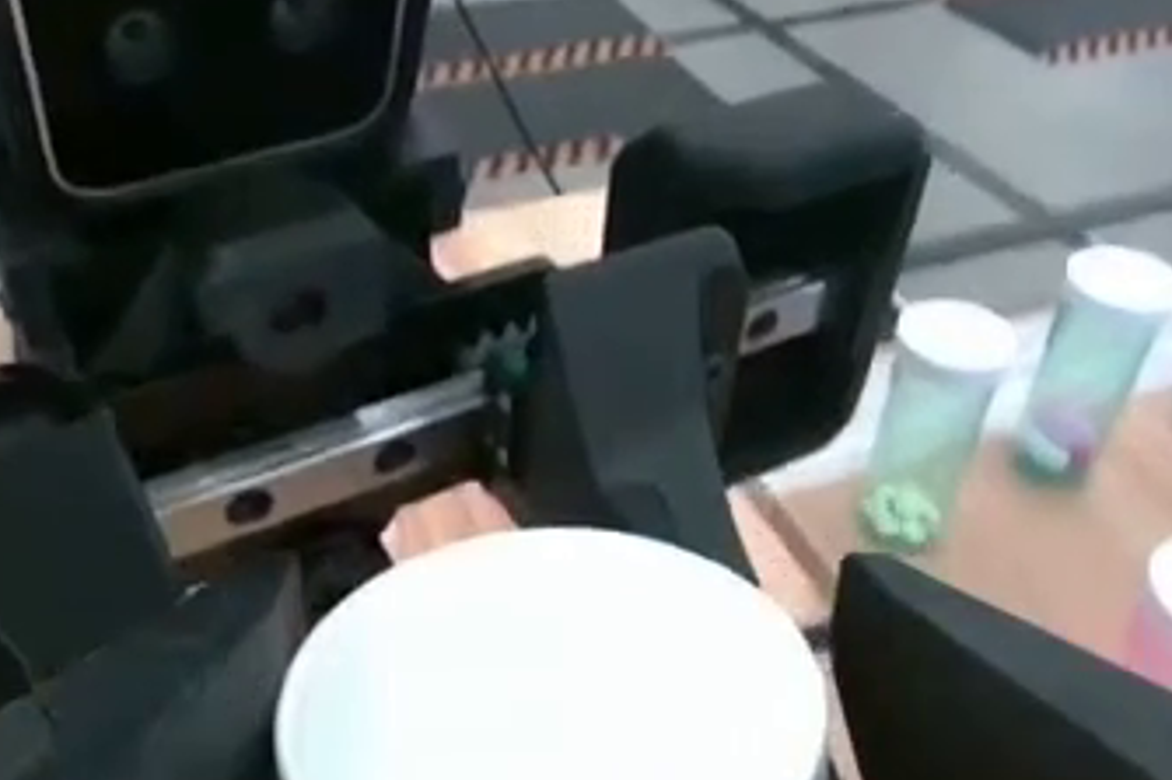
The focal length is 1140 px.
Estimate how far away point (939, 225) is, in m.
2.210
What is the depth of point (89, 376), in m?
0.128
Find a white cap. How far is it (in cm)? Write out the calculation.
Pixel: (547, 732)
Endpoints: (278, 755), (823, 755)
Span in pixels = 823 − 278 = 545 px
Actual span ≈ 4.0 cm
Distance from the camera = focal length × actual span / span in pixels = 1140 × 4.0 / 545 = 8.4 cm
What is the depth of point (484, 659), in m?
0.090
